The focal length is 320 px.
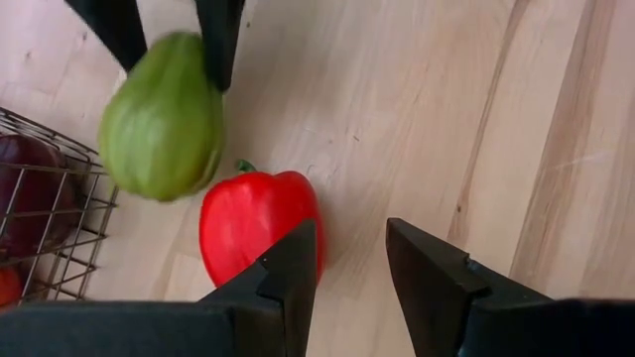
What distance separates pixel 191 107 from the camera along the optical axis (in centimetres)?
17.7

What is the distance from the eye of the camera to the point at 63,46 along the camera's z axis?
0.264m

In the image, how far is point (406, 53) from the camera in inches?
9.43

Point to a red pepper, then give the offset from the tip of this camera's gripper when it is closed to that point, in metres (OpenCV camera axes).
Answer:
[252,228], offset (-0.046, 0.006, 0.063)

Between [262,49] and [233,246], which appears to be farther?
[262,49]

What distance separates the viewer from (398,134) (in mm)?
237

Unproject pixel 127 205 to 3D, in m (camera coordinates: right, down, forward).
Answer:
(-0.152, 0.019, 0.251)

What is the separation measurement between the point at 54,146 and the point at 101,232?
81mm

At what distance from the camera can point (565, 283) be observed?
221 millimetres

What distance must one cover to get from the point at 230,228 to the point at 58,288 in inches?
7.22

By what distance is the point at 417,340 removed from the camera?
0.080m

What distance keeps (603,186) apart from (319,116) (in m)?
0.206

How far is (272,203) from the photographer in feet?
0.573

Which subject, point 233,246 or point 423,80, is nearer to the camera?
point 233,246

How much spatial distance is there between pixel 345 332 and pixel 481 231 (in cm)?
12.1

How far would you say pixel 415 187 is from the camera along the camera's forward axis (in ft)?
0.765

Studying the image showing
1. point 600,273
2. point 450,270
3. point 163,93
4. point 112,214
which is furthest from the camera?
point 112,214

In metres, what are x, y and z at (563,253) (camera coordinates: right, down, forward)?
(0.169, 0.050, 0.222)
